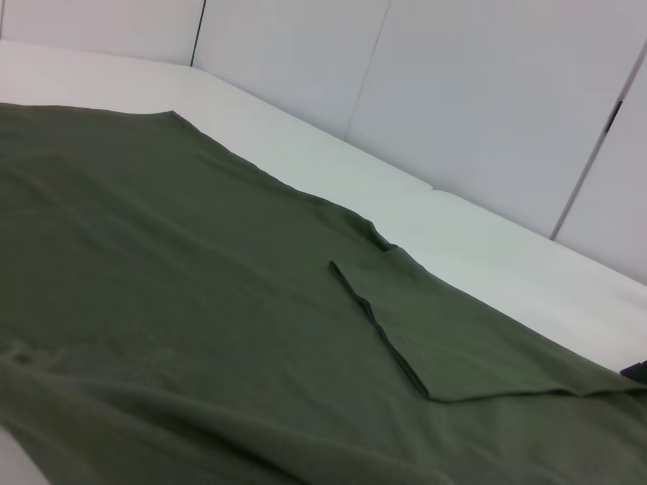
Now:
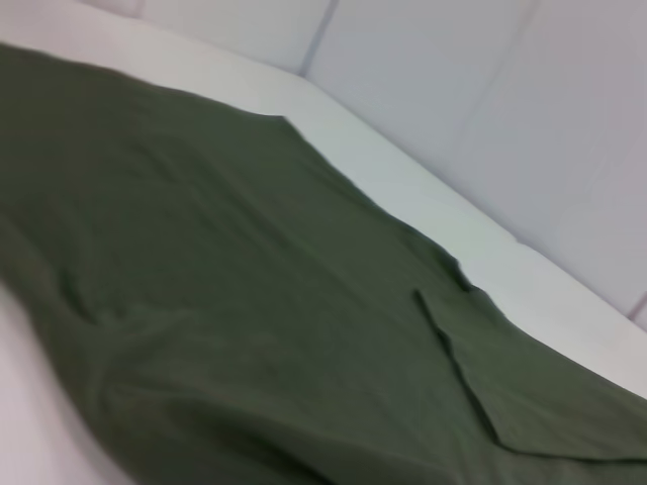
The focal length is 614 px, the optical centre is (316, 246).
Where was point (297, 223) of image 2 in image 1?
[196, 220]
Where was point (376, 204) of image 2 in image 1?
[282, 182]
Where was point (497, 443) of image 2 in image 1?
[429, 398]
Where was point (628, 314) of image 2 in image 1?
[550, 235]
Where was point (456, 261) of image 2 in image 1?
[369, 223]
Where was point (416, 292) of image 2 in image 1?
[331, 264]
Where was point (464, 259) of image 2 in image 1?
[380, 218]
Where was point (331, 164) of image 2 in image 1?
[229, 150]
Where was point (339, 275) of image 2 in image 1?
[247, 265]
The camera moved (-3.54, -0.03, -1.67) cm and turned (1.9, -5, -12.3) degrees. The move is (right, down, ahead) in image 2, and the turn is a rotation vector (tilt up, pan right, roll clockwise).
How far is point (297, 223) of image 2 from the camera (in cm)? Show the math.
Same point in image 1: (196, 220)
Lens distortion: small
Without the rotation = (196, 220) rotated by (-1.9, 5, 12.3) degrees = (257, 222)
Parallax in x = 257 - 297 = -40 px
Pixels from centre = 257 - 316 = -59 px
Depth = (focal length · move right - pixels from centre · move ahead) / parallax = (614 · (-3.54) - (-59) · (-1.67)) / (-40) = (-2173.56 - 98.53) / (-40) = -2272.09 / (-40) = 56.8 cm
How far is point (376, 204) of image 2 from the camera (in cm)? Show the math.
Same point in image 1: (282, 182)
Lens distortion: small
Without the rotation = (282, 182) rotated by (-1.9, 5, 12.3) degrees = (347, 202)
Parallax in x = 347 - 376 = -29 px
Pixels from centre = 347 - 316 = 31 px
Depth = (focal length · move right - pixels from centre · move ahead) / parallax = (614 · (-3.54) - 31 · (-1.67)) / (-29) = (-2173.56 - (-51.77)) / (-29) = -2121.79 / (-29) = 73.2 cm
